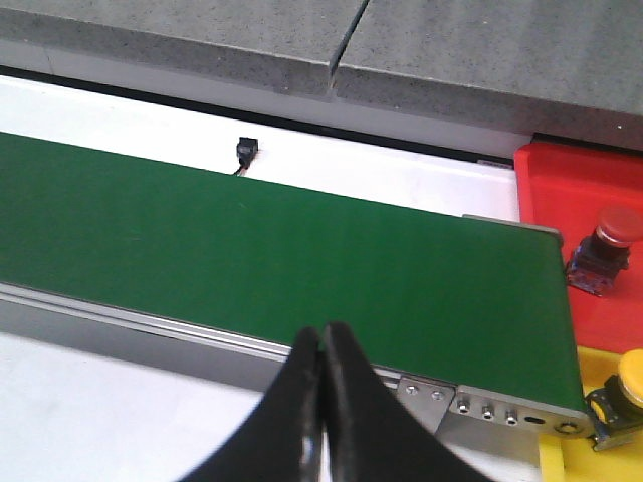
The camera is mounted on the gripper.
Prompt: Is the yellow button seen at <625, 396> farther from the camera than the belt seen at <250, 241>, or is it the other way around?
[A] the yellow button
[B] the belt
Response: [B]

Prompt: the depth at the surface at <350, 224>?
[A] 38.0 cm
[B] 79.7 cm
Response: [A]

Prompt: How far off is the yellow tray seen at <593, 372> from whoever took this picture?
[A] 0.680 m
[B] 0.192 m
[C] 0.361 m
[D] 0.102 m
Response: [C]

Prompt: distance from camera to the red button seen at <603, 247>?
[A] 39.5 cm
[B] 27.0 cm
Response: [A]

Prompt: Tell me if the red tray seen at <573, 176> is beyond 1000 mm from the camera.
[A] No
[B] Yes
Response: [A]

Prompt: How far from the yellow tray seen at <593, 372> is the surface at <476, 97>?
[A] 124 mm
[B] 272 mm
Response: [B]

